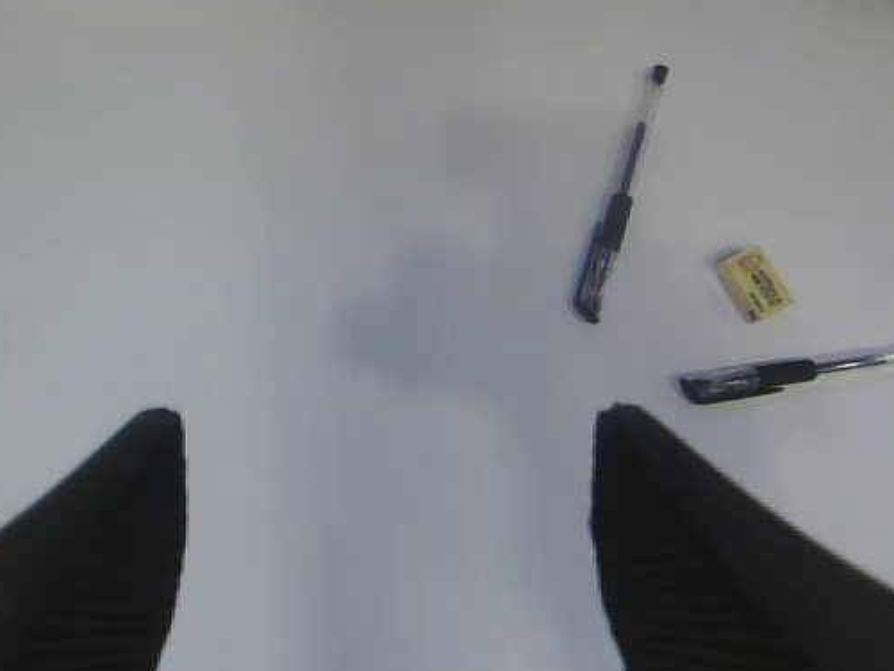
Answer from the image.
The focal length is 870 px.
<question>Taking min over x of the image's centre point and the eraser, which would be picked, the centre or the object?
A: the object B: the centre</question>
<answer>B</answer>
<question>Is the eraser farther from the right or left edge of the photo?
A: left B: right</question>
<answer>A</answer>
